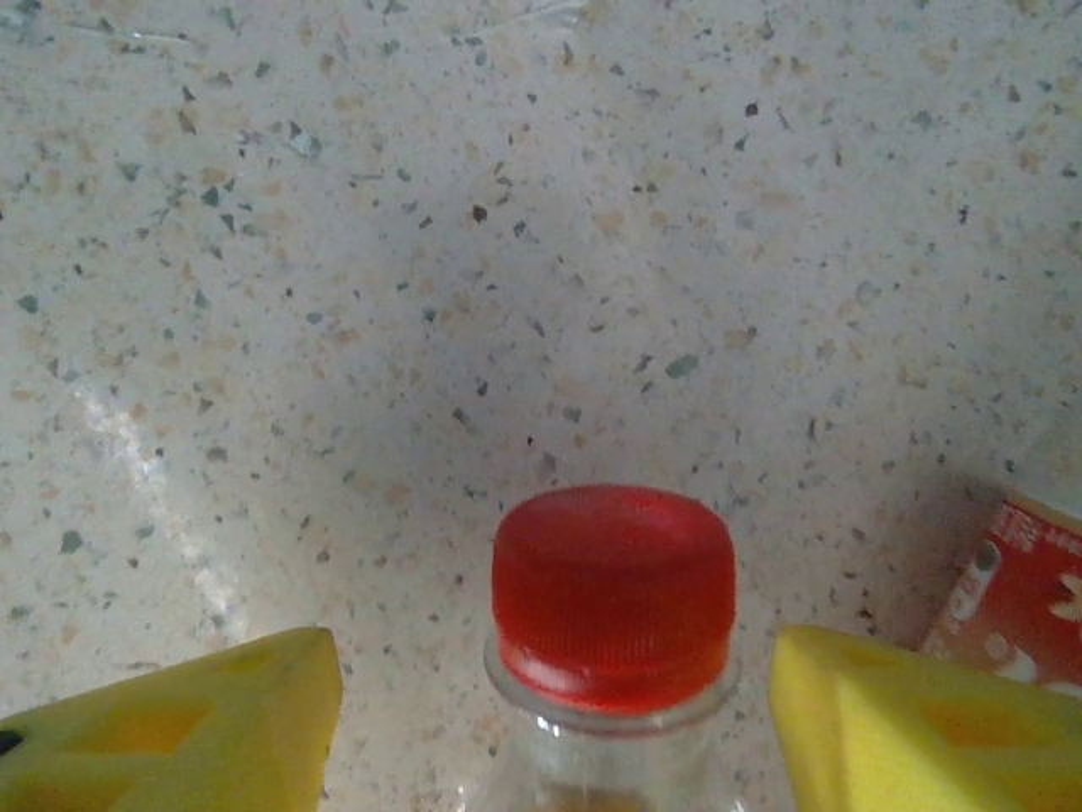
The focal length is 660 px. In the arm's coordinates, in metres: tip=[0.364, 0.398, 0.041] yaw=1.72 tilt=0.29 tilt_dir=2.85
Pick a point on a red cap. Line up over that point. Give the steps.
Red cap: pixel (614, 576)
Where the gripper would land: (553, 658)
Offset right in the image ≈ 0.004 m
Offset up in the image ≈ 0.021 m
Image right, in the arm's axes = (cos(yaw), sin(yaw)) = (cos(1.72), sin(1.72)) = (-0.149, 0.989)
Image up, in the arm's axes = (-sin(yaw), cos(yaw)) = (-0.989, -0.149)
Move = offset right × image right + offset up × image up = 0.004 × (-0.149, 0.989) + 0.021 × (-0.989, -0.149) = (-0.021, 0.001) m
Goal = tip + move = (0.364, 0.398) + (-0.021, 0.001) = (0.343, 0.399) m
Length of the move = √((-0.021)² + 0.001²) = 0.021 m
Lined up before moving (within 0.02 m)? 0.021 ≥ 0.02, so no
